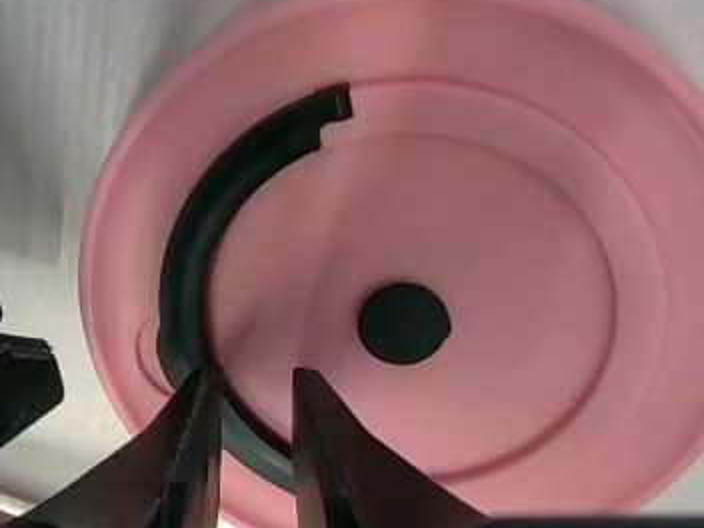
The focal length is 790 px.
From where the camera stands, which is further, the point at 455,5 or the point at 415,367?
the point at 415,367

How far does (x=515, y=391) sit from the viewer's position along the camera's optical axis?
0.15 meters

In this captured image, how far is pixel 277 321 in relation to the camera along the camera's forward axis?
149 millimetres

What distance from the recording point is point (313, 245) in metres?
0.14

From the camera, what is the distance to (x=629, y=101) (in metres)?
0.13

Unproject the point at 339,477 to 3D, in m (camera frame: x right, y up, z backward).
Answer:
(-0.002, -0.025, -0.090)

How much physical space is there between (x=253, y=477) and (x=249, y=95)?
0.259 ft

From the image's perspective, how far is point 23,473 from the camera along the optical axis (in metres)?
0.19

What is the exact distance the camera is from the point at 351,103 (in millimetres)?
131

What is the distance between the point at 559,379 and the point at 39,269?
0.11 meters

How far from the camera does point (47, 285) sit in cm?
16.6

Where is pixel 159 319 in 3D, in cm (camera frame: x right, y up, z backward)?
(-3.8, -1.1, -14.9)

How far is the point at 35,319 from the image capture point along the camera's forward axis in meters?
0.17

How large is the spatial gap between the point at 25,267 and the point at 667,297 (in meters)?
0.13

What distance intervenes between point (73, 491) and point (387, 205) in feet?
0.25

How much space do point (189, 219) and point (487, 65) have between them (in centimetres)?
5.7

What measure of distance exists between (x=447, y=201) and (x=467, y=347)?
0.03m

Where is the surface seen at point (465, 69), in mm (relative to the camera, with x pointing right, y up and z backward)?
(18, 31, -128)

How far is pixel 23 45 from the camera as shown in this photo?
0.14m

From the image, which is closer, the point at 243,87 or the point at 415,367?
the point at 243,87

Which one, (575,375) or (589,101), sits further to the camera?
(575,375)
